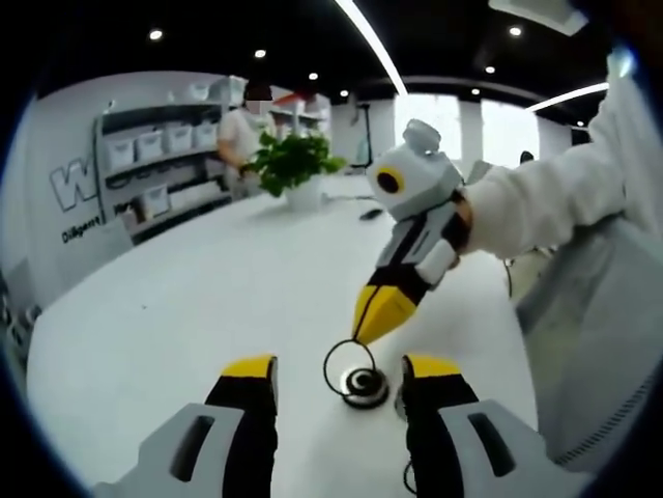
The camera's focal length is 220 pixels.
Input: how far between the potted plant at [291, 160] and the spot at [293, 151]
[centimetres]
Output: approx. 3 centimetres
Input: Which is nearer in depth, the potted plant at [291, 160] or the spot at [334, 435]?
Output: the spot at [334, 435]
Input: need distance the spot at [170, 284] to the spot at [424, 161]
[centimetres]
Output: approx. 49 centimetres
